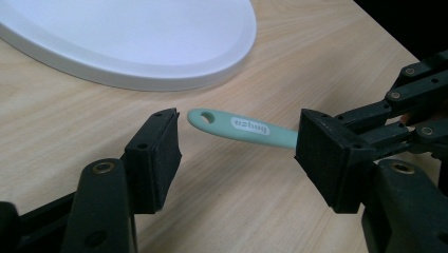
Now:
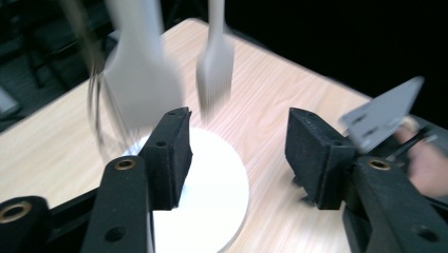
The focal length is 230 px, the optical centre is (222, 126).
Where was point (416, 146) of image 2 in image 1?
out of view
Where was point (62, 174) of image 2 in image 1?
out of view
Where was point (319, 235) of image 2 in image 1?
hidden
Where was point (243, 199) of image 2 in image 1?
[243, 44]
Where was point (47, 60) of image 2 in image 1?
out of view
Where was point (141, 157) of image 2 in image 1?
on the gripper
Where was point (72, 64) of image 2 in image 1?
out of view
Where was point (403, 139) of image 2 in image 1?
out of view
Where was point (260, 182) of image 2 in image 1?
[270, 49]
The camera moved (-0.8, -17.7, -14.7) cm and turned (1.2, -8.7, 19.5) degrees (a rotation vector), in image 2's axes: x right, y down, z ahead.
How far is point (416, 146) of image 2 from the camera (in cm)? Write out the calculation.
Match in image 1: out of view, so can't triangulate
Depth: about 27.7 cm
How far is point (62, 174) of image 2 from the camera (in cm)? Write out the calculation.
Match in image 1: out of view, so can't triangulate
Depth: about 34.4 cm
